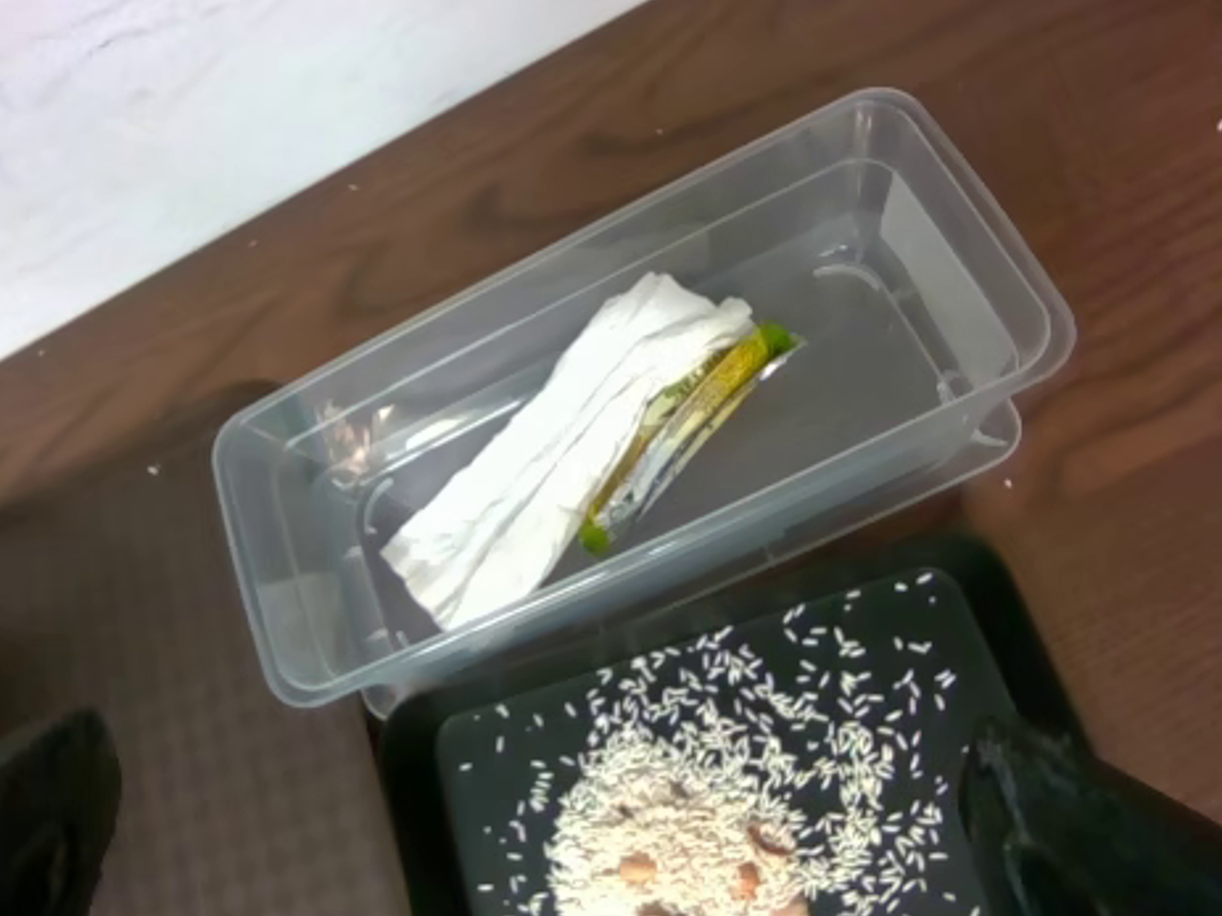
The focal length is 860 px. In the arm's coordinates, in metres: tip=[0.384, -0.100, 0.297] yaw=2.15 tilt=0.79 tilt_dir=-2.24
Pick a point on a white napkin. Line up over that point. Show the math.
White napkin: at (473, 550)
Spot straight below the gripper: (742, 756)
Offset right in the image ≈ -0.118 m
Offset up in the image ≈ 0.092 m
Image right, in the arm's axes = (cos(yaw), sin(yaw)) = (cos(2.15), sin(2.15)) = (-0.547, 0.837)
Image up, in the arm's axes = (-sin(yaw), cos(yaw)) = (-0.837, -0.547)
Move = offset right × image right + offset up × image up = -0.118 × (-0.547, 0.837) + 0.092 × (-0.837, -0.547) = (-0.012, -0.149) m
Target = tip + move = (0.384, -0.100) + (-0.012, -0.149) = (0.372, -0.249) m
Length of the move = √((-0.012)² + (-0.149)²) = 0.149 m
Lined up before the move (within 0.02 m)? 0.149 ≥ 0.02, so no
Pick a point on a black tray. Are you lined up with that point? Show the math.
Black tray: at (450, 801)
Spot straight below the gripper: (742, 756)
Offset right in the image ≈ -0.135 m
Offset up in the image ≈ -0.022 m
Image right, in the arm's axes = (cos(yaw), sin(yaw)) = (cos(2.15), sin(2.15)) = (-0.547, 0.837)
Image up, in the arm's axes = (-sin(yaw), cos(yaw)) = (-0.837, -0.547)
Move = offset right × image right + offset up × image up = -0.135 × (-0.547, 0.837) + (-0.022) × (-0.837, -0.547) = (0.092, -0.101) m
Target = tip + move = (0.384, -0.100) + (0.092, -0.101) = (0.476, -0.201) m
Length of the move = √(0.092² + (-0.101)²) = 0.137 m
Lined up (within 0.02 m)? 0.137 ≥ 0.02, so no
